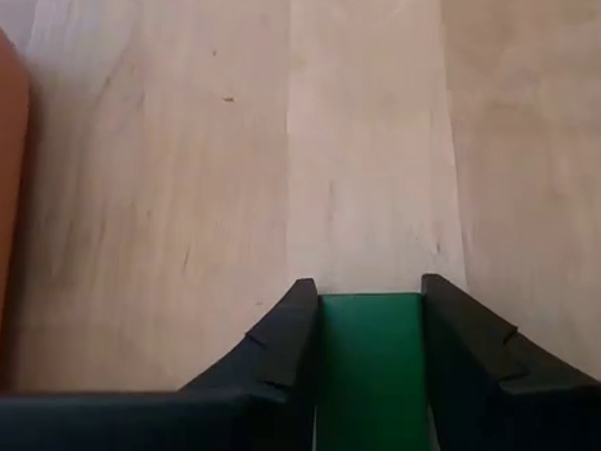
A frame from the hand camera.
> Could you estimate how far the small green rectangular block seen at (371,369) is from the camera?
9.5 cm
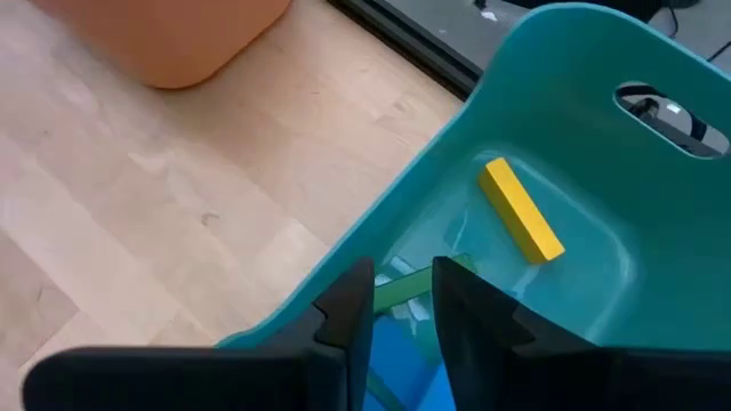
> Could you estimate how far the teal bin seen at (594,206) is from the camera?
26.8 cm
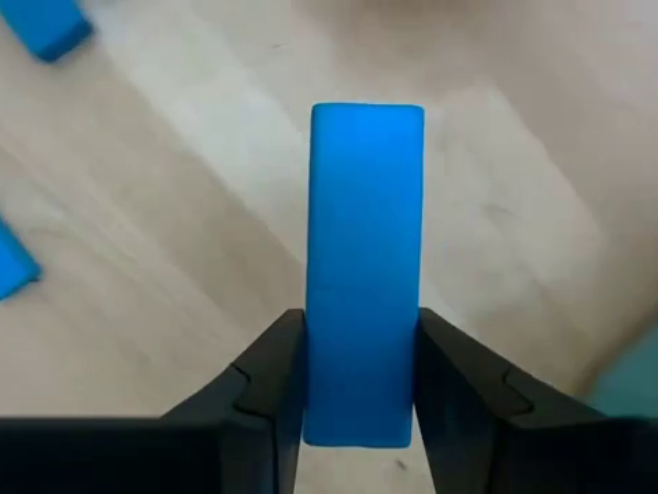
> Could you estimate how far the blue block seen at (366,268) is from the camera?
9.5 cm
